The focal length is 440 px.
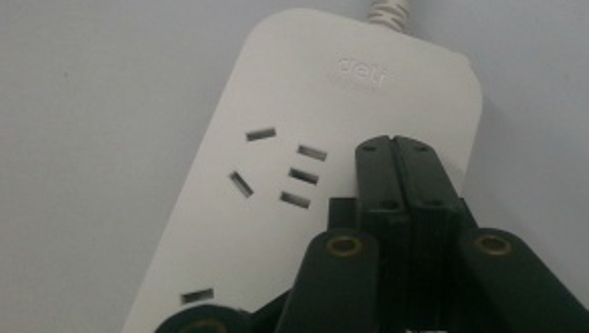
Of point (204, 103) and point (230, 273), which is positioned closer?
point (230, 273)

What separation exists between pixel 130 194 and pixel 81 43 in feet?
0.199

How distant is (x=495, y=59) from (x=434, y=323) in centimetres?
10.8

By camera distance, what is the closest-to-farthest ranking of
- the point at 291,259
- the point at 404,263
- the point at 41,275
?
the point at 404,263
the point at 291,259
the point at 41,275

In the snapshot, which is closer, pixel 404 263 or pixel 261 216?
pixel 404 263

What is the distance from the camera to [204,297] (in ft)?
0.365

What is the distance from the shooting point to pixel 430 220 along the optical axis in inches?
2.85

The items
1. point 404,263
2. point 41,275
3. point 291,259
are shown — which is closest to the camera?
point 404,263

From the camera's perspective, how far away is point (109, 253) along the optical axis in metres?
0.148

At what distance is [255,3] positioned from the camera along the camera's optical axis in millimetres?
163

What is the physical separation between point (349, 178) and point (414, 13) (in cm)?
8.0

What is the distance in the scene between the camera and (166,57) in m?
0.162

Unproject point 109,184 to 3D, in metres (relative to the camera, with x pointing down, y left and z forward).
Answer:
(0.006, 0.061, 0.153)

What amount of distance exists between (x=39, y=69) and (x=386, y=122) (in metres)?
0.128

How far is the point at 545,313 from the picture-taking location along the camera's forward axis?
0.053 metres

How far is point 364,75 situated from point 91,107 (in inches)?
3.87

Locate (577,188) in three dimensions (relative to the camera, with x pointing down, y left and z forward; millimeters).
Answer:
(7, -93, 135)

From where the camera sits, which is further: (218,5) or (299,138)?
(218,5)

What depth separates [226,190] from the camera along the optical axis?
0.384 feet

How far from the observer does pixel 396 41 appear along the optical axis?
12.1 centimetres

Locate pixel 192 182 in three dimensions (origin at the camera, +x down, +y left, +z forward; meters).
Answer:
(0.004, 0.026, 0.119)

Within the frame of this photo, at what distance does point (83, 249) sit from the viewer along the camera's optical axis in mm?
149
